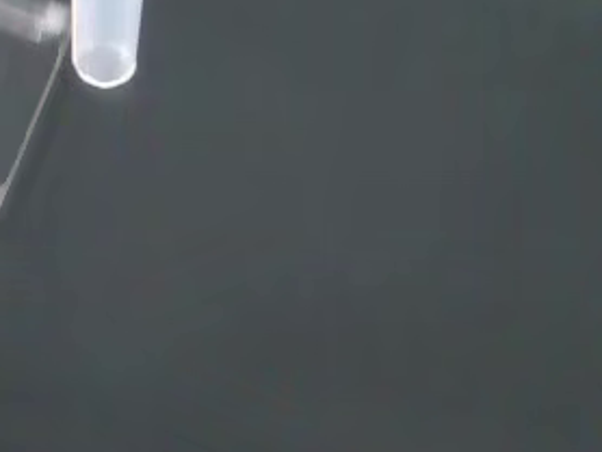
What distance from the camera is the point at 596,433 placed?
1.575ft

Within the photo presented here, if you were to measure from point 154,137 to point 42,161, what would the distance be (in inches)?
1.79

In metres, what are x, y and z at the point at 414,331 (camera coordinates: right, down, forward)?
(0.041, 0.038, 0.479)

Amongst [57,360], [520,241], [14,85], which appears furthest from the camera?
[520,241]

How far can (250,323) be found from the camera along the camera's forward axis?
457mm

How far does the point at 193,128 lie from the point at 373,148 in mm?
73

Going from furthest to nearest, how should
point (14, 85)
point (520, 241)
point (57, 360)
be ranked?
point (520, 241), point (14, 85), point (57, 360)

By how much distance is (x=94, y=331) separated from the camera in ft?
1.43

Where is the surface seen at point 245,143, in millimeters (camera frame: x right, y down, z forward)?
(-21, -31, 504)

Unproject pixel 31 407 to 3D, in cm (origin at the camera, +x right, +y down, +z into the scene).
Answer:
(-8.5, 5.8, 41.1)

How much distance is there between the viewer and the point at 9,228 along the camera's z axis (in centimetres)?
44.7

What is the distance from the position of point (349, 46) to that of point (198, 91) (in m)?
0.07

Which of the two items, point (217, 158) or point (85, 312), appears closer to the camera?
point (85, 312)

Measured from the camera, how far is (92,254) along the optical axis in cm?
45.2

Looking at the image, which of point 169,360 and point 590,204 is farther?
point 590,204

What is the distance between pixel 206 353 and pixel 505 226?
5.59 inches

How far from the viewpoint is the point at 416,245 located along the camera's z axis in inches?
19.79

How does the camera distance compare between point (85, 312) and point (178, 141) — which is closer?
point (85, 312)

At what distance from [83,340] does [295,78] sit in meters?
0.15

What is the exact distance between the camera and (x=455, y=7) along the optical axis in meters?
0.58

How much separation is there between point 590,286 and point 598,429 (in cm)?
6.3

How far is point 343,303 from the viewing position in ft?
1.56

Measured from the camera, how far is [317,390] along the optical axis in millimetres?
451
